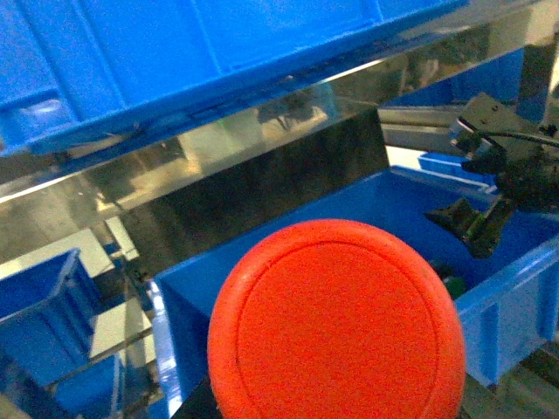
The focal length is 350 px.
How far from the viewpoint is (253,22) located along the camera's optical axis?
24.2 cm

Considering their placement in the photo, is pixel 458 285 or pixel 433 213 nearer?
pixel 433 213

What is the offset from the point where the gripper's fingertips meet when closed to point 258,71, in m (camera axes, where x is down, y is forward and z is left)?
(-0.126, 0.150, 0.029)

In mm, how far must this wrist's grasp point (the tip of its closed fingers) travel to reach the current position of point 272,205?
518

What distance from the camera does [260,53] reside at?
249mm

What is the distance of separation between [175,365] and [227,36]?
1.052 ft

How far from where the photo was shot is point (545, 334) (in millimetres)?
438

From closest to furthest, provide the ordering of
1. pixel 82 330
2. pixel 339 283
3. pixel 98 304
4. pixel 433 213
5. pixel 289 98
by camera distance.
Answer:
pixel 339 283 < pixel 289 98 < pixel 433 213 < pixel 82 330 < pixel 98 304

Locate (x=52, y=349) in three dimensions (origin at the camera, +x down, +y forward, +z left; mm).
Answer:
(262, 694, 465)

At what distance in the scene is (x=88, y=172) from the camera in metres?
0.225

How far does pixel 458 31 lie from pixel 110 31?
11.29 inches

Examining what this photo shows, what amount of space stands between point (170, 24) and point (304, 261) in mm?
215

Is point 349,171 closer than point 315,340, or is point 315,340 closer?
point 315,340

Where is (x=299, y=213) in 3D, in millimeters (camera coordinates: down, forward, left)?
(-7, 617, -19)

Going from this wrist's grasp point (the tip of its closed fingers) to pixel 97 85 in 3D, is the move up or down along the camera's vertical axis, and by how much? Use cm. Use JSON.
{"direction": "up", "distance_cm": 10.2}

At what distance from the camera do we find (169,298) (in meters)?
0.522

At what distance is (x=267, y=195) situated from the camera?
0.608 metres

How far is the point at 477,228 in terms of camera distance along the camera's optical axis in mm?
331

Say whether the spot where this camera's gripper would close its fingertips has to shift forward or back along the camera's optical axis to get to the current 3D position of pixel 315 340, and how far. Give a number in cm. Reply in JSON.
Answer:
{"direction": "back", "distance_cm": 3.3}

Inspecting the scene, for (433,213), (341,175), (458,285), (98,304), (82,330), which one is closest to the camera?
(433,213)

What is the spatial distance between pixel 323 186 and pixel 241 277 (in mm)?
589

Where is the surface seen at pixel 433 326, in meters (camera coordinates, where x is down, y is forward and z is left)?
(0.020, 0.064, -0.026)

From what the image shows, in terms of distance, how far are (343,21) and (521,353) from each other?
0.428 meters

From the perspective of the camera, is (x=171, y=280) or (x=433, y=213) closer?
(x=433, y=213)

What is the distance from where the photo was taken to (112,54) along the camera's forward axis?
211 mm

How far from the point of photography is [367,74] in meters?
0.288

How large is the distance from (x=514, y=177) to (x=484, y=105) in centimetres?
7.1
